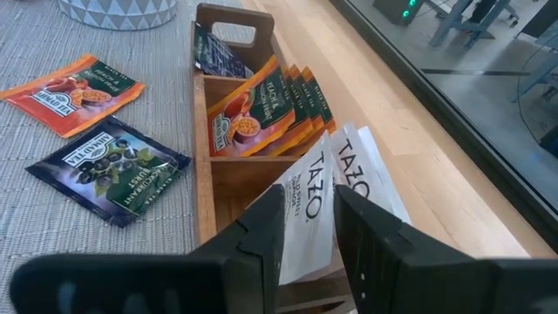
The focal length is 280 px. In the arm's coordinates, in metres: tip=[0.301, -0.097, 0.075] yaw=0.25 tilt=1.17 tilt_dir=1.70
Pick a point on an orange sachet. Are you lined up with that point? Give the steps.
Orange sachet: pixel (75, 92)
Where the gripper would land if lowered vertically: (296, 219)
Offset right in the picture ~ -0.157 m
Offset up in the picture ~ 0.128 m
Picture right, in the arm's axes = (cos(yaw), sin(yaw)) = (cos(0.25), sin(0.25)) = (0.969, 0.247)
Picture up, in the arm's axes = (-sin(yaw), cos(yaw)) = (-0.247, 0.969)
Move = offset right * picture right + offset up * picture up = -0.157 * (0.969, 0.247) + 0.128 * (-0.247, 0.969) = (-0.184, 0.085) m
Target = tip + move = (0.301, -0.097) + (-0.184, 0.085) = (0.117, -0.012) m
Length of the move = sqrt((-0.184)**2 + 0.085**2) = 0.203 m
Lined up (within 0.02 m)? 0.203 >= 0.02, so no
